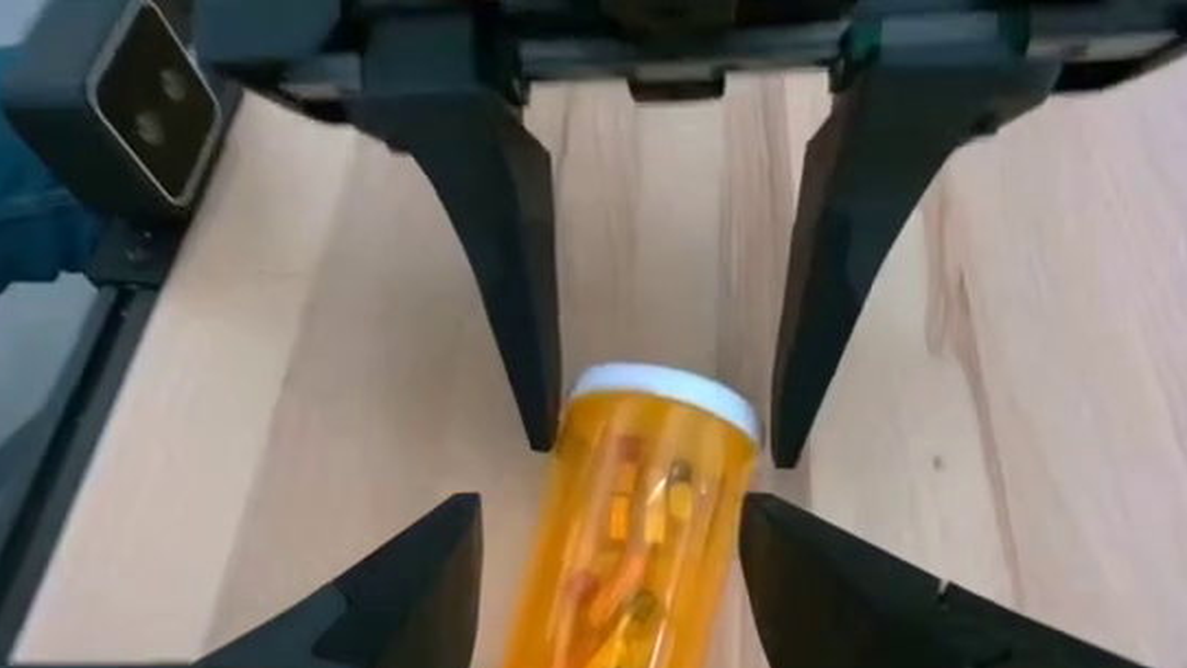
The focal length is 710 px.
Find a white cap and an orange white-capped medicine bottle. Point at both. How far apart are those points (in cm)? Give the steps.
White cap: pixel (618, 375), depth ≈ 14.5 cm
Orange white-capped medicine bottle: pixel (658, 434), depth ≈ 13.8 cm
Gap in the image plane ≈ 1.4 cm
Depth gap = 14.5 − 13.8 = 0.7 cm
Straight-line distance = √(gap in the image plane² + depth gap²) = √(1.4² + 0.7²) = 1.6 cm
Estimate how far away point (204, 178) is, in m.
0.220
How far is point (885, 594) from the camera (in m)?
0.071
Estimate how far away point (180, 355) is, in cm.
19.6
